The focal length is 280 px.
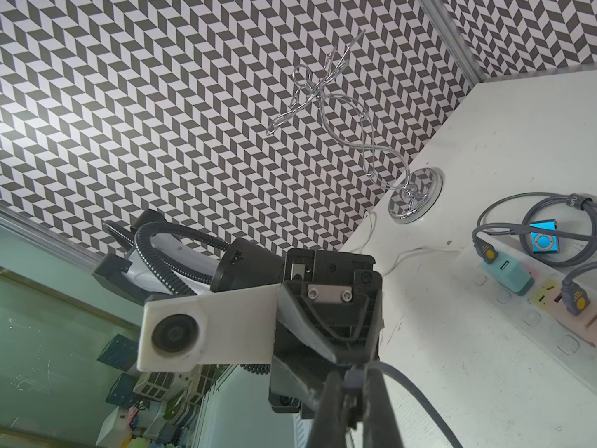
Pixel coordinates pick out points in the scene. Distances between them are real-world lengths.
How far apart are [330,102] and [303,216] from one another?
29.2 cm

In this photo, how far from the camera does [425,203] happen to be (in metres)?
0.572

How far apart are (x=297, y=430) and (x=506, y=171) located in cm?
59.0

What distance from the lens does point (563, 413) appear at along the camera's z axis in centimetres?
23.6

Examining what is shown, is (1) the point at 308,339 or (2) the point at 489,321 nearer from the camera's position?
(1) the point at 308,339

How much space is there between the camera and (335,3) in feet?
2.017

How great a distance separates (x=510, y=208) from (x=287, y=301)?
43.6 centimetres

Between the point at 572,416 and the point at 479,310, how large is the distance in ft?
0.461

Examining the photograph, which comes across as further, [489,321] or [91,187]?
[91,187]

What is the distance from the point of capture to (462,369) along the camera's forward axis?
0.334 meters

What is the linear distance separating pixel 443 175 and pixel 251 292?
22.44 inches

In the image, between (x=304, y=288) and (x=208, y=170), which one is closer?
(x=304, y=288)

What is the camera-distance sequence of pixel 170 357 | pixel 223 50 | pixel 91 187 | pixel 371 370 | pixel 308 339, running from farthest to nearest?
pixel 91 187
pixel 223 50
pixel 170 357
pixel 308 339
pixel 371 370

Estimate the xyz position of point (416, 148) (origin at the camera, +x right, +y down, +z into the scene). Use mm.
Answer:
(340, -200, 752)

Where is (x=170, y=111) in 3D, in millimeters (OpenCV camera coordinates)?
(-276, -232, 658)

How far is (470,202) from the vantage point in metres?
0.482

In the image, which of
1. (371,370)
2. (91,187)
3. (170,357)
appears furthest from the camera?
(91,187)

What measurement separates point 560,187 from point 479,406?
1.020ft

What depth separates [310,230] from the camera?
810mm

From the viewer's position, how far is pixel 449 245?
1.528 feet

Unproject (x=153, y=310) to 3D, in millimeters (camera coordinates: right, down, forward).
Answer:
(-77, 44, 162)

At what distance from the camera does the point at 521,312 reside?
0.311 meters

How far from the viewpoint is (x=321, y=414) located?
7.1 cm
